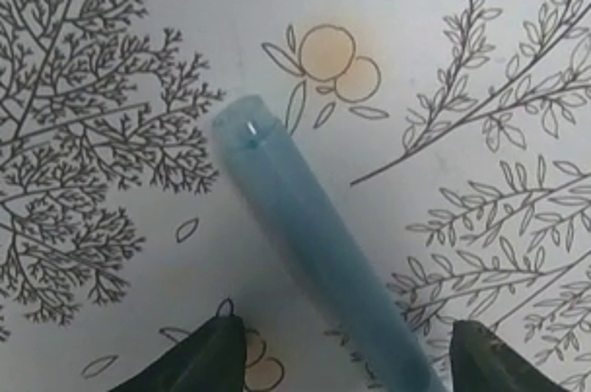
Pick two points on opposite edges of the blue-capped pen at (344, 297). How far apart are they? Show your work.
True span ≈ 1.2 cm
Opposite edges: (324, 310), (375, 278)
Span in pixels = sqrt((375 - 324)^2 + (310 - 278)^2) = 60 px
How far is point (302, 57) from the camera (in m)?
0.133
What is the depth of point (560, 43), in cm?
14.4
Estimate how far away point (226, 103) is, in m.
0.133
